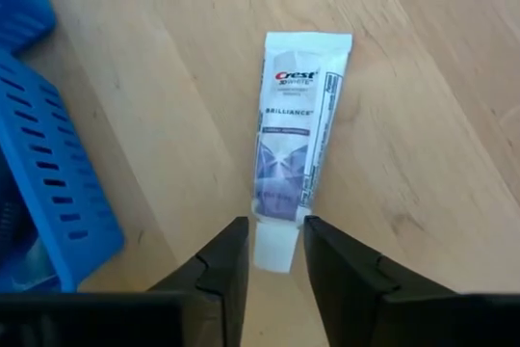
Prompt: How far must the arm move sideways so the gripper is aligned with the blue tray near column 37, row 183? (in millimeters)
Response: left: 79

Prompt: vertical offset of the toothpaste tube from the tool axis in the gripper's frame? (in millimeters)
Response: up: 26

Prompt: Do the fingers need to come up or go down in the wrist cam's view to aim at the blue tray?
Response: up

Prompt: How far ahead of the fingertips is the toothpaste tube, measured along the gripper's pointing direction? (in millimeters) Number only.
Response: 24

